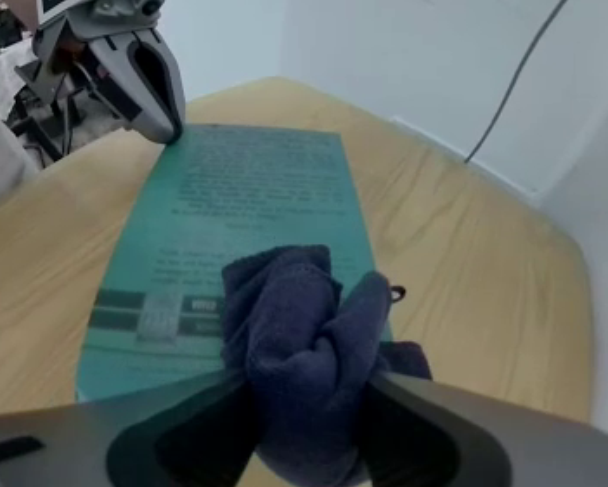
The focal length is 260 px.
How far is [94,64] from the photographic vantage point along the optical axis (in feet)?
0.48

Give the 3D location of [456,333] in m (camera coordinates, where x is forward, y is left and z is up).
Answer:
(0.189, -0.123, -0.073)

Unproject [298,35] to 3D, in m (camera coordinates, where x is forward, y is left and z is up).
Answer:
(0.541, 0.014, 0.509)

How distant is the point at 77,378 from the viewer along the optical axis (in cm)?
10.2

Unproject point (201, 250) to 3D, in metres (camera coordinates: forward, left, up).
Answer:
(0.160, 0.065, -0.004)

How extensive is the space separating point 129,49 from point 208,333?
0.764ft

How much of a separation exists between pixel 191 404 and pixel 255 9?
2.786 ft

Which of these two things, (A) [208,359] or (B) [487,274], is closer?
(A) [208,359]

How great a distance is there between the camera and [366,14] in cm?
42.4

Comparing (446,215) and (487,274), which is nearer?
(487,274)

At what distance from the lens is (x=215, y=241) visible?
0.17 metres

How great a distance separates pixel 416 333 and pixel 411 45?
0.52 m

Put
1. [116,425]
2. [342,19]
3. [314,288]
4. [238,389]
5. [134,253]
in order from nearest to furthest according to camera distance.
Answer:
[116,425] < [238,389] < [314,288] < [134,253] < [342,19]

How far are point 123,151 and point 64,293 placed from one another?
0.18 m

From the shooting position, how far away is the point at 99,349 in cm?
11.4

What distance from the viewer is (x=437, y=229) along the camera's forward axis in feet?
0.84

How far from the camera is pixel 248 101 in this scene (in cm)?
37.5

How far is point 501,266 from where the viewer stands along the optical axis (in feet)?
0.79

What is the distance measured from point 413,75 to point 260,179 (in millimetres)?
452

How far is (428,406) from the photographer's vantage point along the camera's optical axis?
6.1cm

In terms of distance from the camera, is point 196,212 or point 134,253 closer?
point 134,253

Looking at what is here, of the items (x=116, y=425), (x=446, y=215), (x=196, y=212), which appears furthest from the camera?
(x=446, y=215)

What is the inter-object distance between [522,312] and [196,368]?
28.3cm
